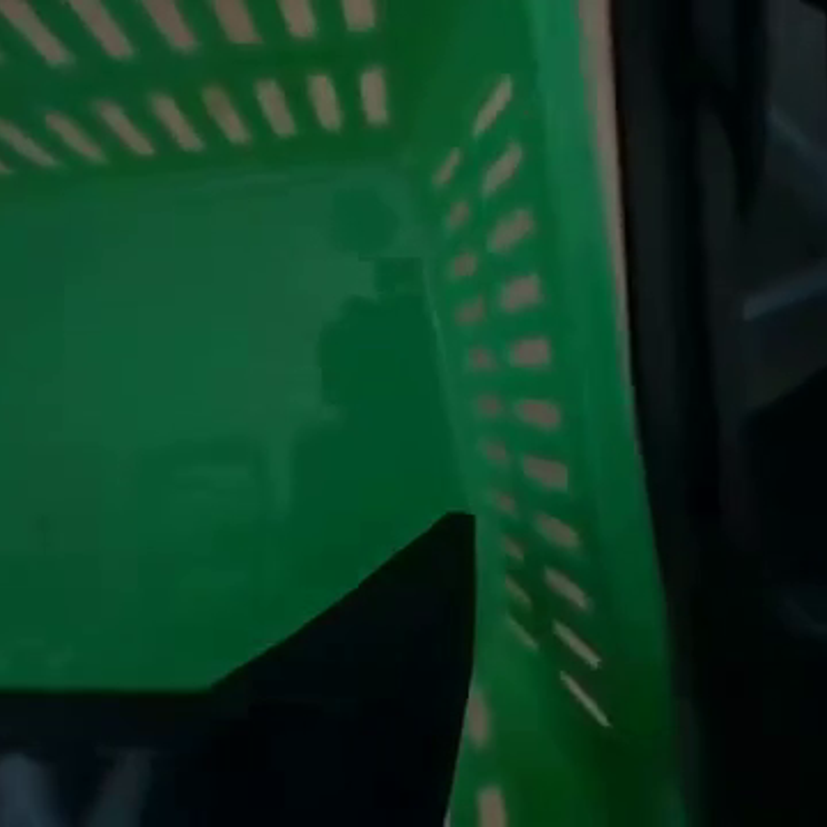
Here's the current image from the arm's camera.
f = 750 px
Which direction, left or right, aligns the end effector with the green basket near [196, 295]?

left

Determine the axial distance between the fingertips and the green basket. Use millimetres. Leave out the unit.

36

